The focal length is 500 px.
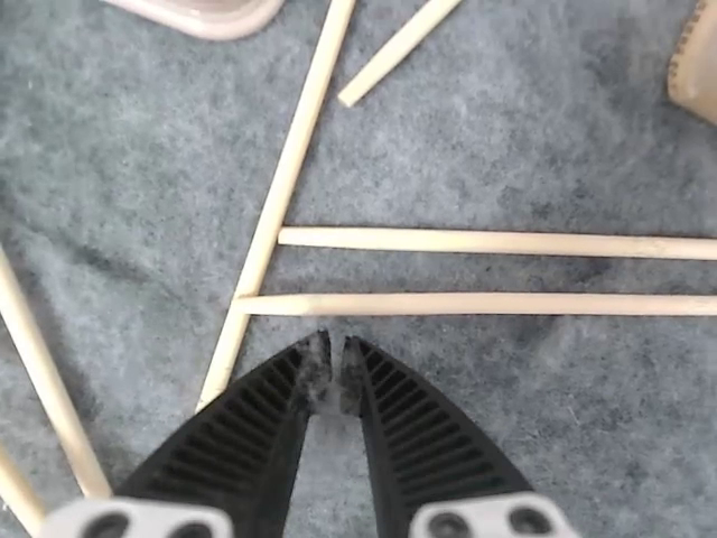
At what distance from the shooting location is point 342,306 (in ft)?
0.424

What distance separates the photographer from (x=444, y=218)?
0.443 feet

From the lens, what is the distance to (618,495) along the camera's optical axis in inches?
5.56

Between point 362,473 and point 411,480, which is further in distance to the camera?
point 362,473

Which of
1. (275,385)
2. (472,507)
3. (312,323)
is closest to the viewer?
(472,507)

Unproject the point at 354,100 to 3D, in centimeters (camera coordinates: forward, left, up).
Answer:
(13.1, 0.4, 4.4)

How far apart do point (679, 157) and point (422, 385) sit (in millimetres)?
97

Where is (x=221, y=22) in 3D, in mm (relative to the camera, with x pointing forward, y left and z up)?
(125, 36, 61)

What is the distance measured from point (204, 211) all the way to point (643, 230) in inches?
4.64

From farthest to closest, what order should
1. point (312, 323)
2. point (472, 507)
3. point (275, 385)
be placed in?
point (312, 323), point (275, 385), point (472, 507)

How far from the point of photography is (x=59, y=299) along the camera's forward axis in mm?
127

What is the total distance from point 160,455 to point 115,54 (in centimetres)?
9.8

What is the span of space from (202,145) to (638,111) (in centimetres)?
11.6

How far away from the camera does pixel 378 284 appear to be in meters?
0.134

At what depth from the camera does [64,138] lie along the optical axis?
0.126 m

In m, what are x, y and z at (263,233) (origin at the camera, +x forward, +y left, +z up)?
(0.128, 0.027, 0.009)

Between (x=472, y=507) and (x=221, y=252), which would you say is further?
(x=221, y=252)

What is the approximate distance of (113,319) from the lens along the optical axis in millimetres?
129

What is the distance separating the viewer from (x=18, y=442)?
0.127 meters

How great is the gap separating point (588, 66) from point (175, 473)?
0.451 ft

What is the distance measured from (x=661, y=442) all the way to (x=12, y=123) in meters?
0.190

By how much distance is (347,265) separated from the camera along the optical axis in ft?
0.438
